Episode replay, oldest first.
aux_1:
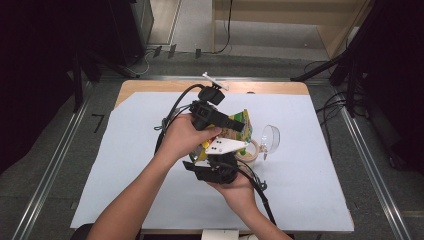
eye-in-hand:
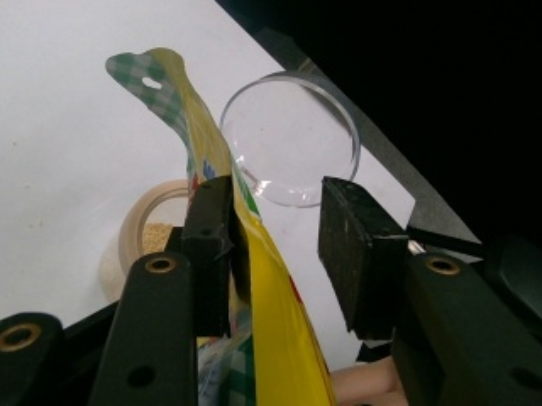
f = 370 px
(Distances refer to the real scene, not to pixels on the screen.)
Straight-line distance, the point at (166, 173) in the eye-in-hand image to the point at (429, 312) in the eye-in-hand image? Around 0.284m
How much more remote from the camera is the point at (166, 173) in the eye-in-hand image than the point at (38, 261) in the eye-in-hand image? Around 0.077m
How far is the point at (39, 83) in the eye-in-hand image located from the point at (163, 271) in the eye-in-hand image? Around 0.296m
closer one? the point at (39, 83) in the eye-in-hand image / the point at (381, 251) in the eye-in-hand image The point at (381, 251) in the eye-in-hand image
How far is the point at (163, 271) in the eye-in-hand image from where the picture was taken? Around 0.069m
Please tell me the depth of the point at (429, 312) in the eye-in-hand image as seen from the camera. Around 0.066m
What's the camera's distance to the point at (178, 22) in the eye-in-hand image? Around 0.389m
